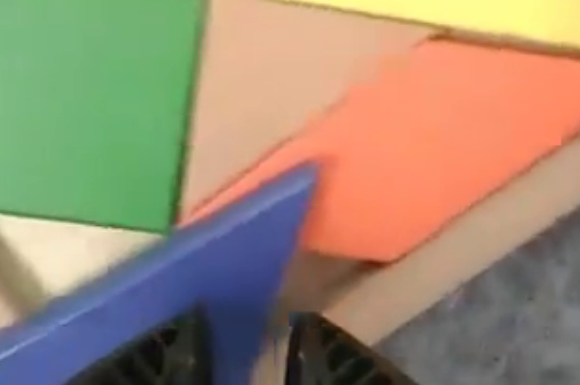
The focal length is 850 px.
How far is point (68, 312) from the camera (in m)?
0.13
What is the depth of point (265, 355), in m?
0.15
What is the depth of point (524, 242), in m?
0.14
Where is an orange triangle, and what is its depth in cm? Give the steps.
Location: (450, 140)
Edges: (373, 77), (467, 210)
Apparent size = √((467 − 373)² + (210 − 77)²) = 163 px
Actual size ≈ 2.6 cm
Depth = focal length × actual size ÷ apparent size = 850 × 2.6 ÷ 163 = 13.6 cm
